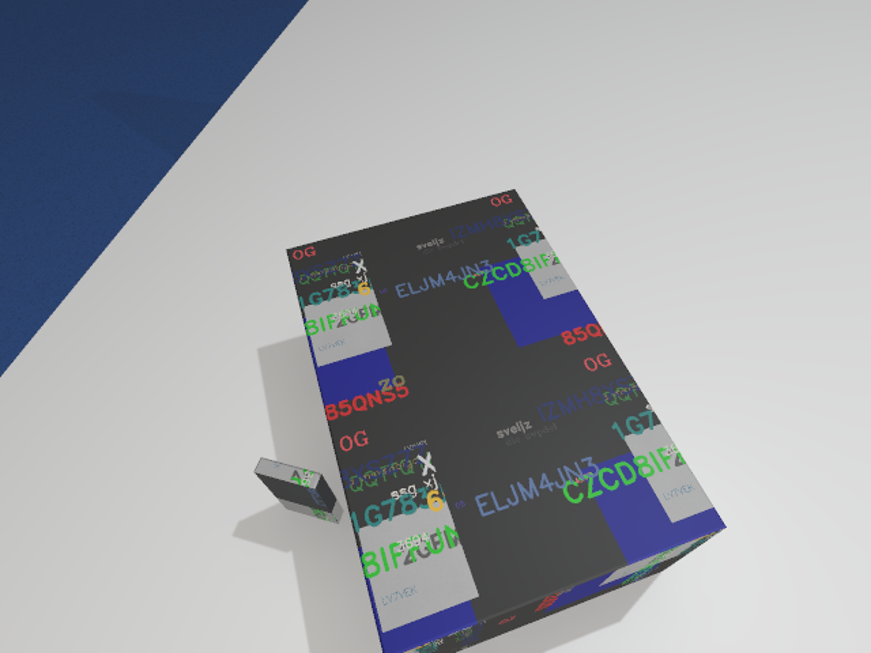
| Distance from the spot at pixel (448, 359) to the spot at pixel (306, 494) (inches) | 3.3 in |
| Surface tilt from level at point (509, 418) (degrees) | 0 degrees |
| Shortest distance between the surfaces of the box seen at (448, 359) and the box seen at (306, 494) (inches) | 0.4 in |
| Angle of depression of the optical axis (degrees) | 55 degrees |
